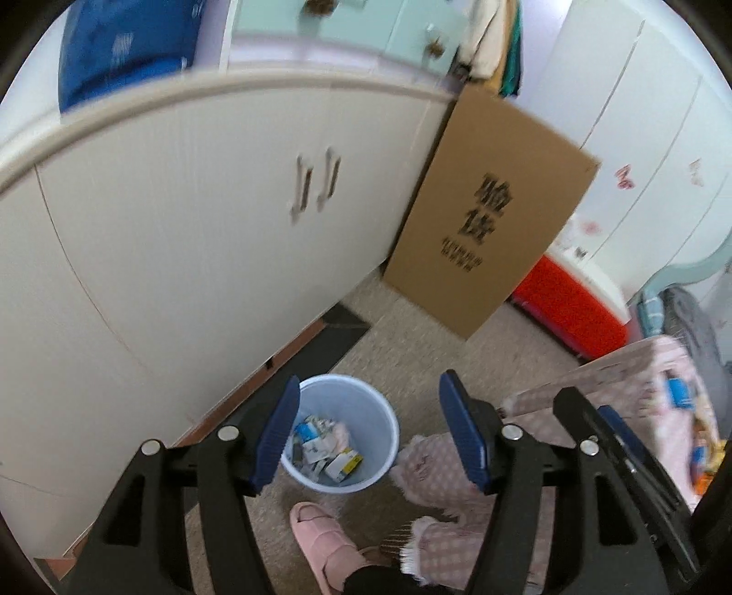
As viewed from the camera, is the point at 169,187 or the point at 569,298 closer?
the point at 169,187

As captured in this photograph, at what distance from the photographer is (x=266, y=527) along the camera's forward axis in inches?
20.71

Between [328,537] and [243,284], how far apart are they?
50.5cm

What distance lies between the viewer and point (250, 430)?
0.08 meters

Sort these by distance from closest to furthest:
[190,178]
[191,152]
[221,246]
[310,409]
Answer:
1. [191,152]
2. [190,178]
3. [221,246]
4. [310,409]

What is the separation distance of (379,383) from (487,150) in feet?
2.58

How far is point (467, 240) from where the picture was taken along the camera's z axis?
861 mm

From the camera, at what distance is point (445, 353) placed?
1032mm

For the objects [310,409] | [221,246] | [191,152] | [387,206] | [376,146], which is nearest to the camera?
[191,152]

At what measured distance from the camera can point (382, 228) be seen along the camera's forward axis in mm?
878

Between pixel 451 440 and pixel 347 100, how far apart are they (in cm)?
60.2

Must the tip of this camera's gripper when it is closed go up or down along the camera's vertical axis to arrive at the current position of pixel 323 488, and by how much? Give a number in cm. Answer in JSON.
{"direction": "down", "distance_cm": 29.5}

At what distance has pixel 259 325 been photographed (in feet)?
1.99

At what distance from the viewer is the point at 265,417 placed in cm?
8.3

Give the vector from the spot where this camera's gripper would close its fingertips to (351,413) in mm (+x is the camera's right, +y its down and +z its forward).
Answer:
(-42, 232, 535)

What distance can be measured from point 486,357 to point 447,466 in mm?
733

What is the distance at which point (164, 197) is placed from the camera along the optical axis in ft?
0.76

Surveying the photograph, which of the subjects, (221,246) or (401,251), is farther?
(401,251)

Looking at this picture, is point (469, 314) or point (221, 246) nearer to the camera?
point (221, 246)

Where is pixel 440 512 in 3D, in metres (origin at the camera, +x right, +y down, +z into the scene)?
(0.216, 0.614, 0.655)

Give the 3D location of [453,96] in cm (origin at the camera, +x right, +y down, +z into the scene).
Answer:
(24.7, -61.1, 62.7)

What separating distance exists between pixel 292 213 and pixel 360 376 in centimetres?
58.7

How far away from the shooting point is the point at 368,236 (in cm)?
82.2

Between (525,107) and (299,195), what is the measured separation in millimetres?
1255

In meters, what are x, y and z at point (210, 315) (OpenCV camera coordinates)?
(-0.272, 0.016, 0.431)

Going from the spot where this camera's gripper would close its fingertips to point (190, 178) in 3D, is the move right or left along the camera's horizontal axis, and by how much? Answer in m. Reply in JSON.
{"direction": "left", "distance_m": 0.201}

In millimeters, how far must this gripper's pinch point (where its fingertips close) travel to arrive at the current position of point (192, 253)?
322
